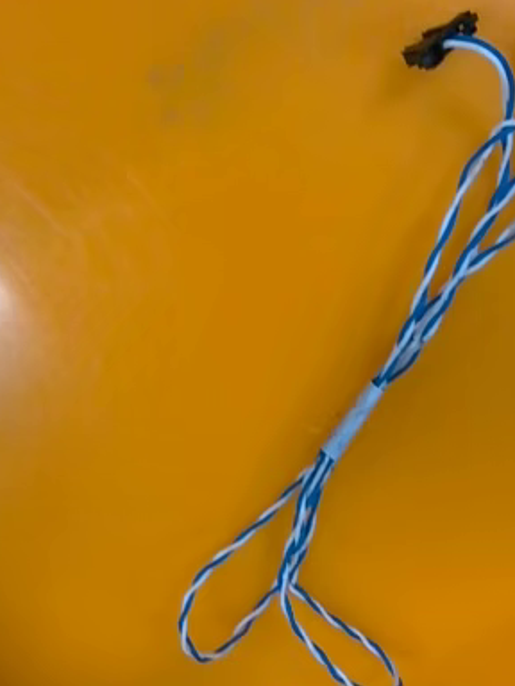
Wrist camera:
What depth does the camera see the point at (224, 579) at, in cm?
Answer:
17.8 cm.
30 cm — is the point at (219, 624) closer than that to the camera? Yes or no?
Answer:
Yes.
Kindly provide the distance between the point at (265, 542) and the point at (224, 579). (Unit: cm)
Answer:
1.5 cm.
